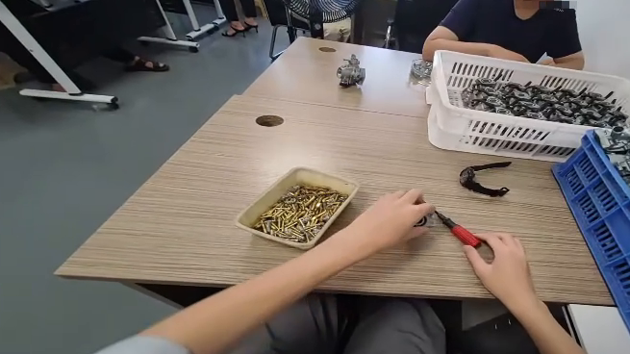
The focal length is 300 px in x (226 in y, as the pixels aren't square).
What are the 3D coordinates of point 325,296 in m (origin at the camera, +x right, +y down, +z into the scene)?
(0.022, 0.328, 0.627)

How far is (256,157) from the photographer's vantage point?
136.3 cm

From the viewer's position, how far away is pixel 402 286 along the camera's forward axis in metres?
0.443

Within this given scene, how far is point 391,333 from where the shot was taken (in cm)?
52.8

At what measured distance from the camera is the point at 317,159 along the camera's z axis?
49.00 inches

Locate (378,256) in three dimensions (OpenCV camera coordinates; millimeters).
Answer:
(102, 172, 480)

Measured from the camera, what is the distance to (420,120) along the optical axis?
1052mm

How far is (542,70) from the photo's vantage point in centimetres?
99.4

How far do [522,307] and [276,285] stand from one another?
328mm

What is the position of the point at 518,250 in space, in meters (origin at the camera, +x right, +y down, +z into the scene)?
(0.299, 0.144, 0.382)

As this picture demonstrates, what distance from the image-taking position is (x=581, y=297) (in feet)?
1.223

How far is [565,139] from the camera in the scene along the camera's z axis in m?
0.593

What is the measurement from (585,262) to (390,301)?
39.5 centimetres

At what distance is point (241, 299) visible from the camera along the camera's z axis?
229mm
